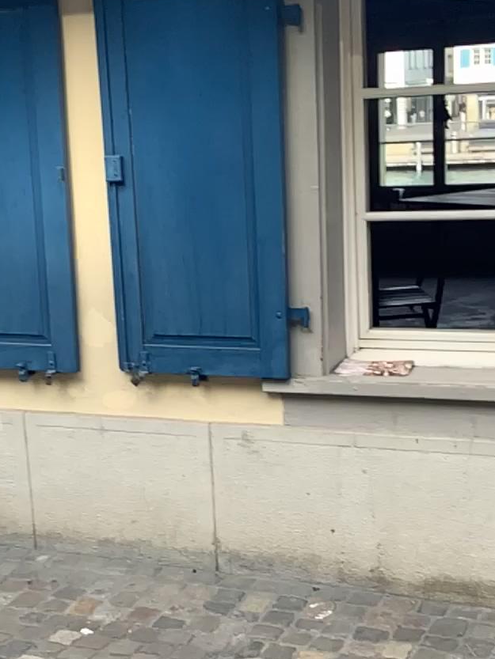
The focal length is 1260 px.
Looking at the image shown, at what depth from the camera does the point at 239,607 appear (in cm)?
373

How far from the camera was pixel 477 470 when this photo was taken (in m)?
3.66

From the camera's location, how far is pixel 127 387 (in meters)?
4.02

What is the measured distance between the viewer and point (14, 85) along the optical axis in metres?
4.00

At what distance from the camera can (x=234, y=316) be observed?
3.83 metres

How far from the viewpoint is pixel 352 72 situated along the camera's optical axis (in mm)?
3735

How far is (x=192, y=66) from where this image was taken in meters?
3.73

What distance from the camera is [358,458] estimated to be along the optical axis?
379cm

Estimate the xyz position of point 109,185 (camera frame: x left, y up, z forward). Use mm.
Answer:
(426, 442, 3905)

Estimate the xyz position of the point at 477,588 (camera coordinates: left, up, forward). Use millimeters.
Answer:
(-681, -769, 3713)

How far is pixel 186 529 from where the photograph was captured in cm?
407
